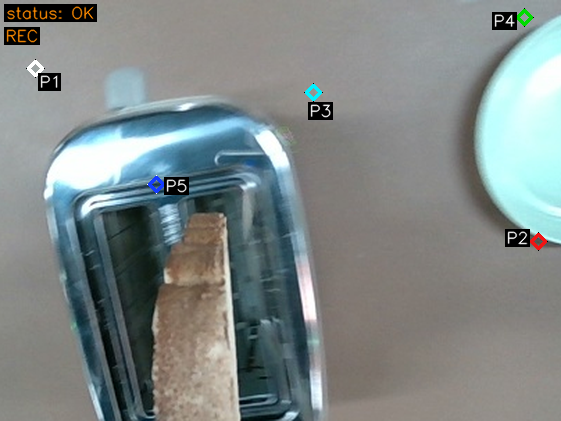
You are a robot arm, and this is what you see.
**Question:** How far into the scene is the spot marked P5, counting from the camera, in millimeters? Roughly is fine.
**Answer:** 316 millimeters

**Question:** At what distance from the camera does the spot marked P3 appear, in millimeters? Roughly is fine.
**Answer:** 492 millimeters

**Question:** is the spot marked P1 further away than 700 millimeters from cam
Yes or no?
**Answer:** No

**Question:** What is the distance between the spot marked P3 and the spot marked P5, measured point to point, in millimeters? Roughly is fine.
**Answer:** 221 millimeters

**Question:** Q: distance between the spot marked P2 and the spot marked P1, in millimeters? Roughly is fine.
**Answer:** 486 millimeters

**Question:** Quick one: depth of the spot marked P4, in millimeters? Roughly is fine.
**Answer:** 487 millimeters

